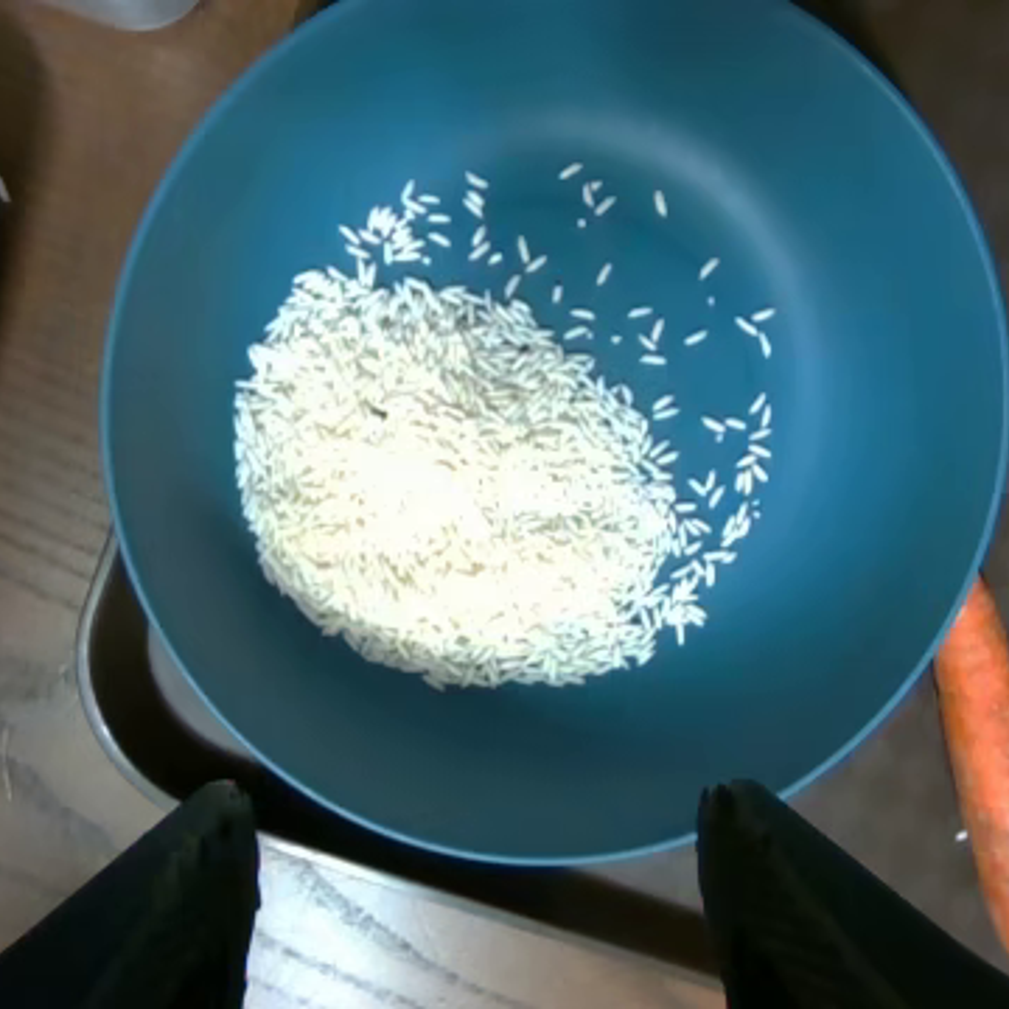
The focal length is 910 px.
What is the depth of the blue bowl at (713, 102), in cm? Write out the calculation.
True size ≈ 19.9 cm
Opposite edges: (105, 433), (1007, 433)
Size in the image = 1007 − 105 = 902 px
Depth = focal length × true size / size in the image = 910 × 19.9 / 902 = 20.1 cm
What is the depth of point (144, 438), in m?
0.20
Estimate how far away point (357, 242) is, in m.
0.23
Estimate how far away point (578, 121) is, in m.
0.23
